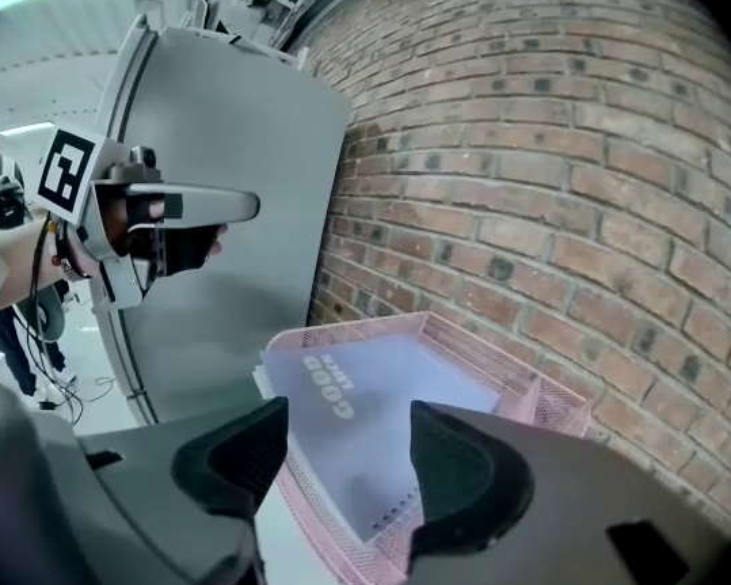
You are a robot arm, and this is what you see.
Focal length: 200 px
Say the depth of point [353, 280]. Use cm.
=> Around 57.4 centimetres.
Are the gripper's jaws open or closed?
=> The gripper's jaws are open.
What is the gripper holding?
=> The gripper doesn't appear to be holding anything.
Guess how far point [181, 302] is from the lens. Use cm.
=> About 35.0 centimetres from the camera.
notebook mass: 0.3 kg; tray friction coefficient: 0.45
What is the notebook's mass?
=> The notebook's mass is 0.3 kg.
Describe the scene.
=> A pink mesh tray holding a pale purple notebook marked "GOOD LUCK" sits beside a brick-patterned wall, seen between two dark-tipped gripper jaws. On the left, a hand holds another gripper device with a black-and-white marker on it, in front of a large grey panel. Cables and part of a person's legs can be seen in the background.
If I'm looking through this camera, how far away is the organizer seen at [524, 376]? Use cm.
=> The organizer seen at [524, 376] sits about 27.7 centimetres away.
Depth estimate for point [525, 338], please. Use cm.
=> Roughly 28.6 centimetres from the viewpoint.
